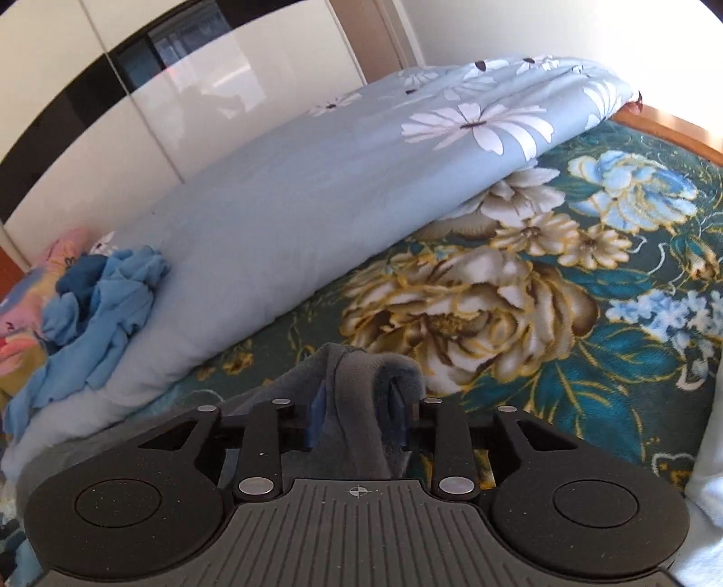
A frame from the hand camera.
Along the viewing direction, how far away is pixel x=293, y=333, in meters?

Somewhere near 0.36 m.

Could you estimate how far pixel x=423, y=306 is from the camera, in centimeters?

Maybe 31 cm.

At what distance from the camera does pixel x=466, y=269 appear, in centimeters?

It's about 32 cm away.

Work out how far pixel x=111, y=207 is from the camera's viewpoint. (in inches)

52 in from the camera.

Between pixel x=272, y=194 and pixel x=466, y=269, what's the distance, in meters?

About 0.34 m apart.

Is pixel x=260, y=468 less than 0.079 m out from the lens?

yes

